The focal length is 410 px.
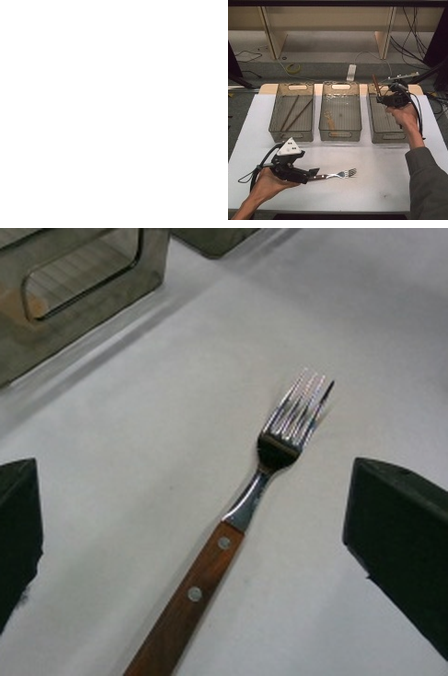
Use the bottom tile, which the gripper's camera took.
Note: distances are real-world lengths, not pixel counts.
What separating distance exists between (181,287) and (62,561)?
0.205 m

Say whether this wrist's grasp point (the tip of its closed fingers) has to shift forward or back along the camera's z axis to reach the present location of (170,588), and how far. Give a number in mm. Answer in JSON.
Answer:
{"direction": "forward", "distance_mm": 64}

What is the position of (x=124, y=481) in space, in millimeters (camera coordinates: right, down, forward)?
(-50, 14, 197)

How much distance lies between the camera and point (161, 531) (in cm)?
18.8

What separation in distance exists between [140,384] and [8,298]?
84 millimetres

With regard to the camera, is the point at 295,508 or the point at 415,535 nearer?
the point at 415,535

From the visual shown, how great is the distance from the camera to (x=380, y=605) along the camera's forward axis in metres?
0.197

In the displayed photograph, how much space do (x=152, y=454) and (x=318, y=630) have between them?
112 millimetres

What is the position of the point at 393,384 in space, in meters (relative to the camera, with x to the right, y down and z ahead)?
(0.106, -0.044, 0.278)

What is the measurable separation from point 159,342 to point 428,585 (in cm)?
20.9

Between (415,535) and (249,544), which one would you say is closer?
(415,535)

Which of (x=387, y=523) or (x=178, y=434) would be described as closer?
(x=387, y=523)

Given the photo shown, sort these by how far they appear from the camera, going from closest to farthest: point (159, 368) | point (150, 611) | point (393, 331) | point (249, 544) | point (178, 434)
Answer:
point (150, 611) → point (249, 544) → point (178, 434) → point (159, 368) → point (393, 331)

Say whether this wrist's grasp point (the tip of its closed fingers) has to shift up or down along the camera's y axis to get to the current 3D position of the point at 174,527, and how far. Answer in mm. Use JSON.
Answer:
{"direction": "down", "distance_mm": 29}

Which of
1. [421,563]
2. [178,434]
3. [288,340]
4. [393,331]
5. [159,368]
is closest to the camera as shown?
[421,563]

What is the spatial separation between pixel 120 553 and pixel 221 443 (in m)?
0.081

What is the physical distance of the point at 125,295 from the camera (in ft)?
0.814

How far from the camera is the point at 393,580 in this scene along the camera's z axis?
0.297 feet

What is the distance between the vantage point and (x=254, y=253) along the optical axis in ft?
1.061

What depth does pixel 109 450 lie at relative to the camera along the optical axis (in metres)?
0.204

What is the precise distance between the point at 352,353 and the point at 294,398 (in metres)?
0.064

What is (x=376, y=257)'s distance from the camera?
0.355 metres

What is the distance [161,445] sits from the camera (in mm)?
213

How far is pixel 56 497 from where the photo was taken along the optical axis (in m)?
0.184

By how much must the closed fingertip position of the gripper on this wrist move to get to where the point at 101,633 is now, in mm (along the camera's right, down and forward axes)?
(-43, 68, 47)

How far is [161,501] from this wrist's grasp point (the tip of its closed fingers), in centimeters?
8.9

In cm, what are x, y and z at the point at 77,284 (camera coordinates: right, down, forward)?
(-9.7, -11.1, 25.6)
